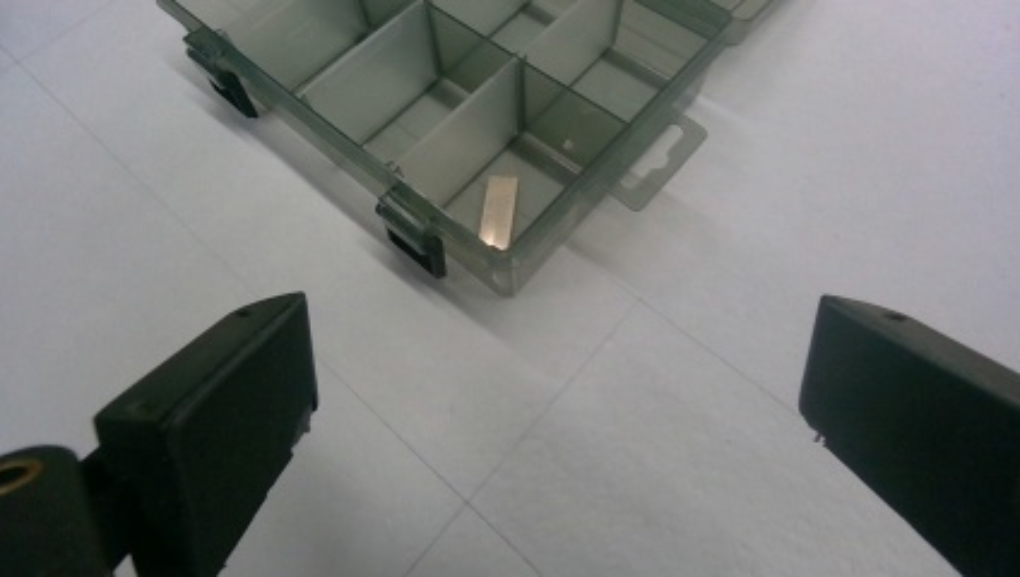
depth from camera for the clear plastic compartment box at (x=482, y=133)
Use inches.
7.7

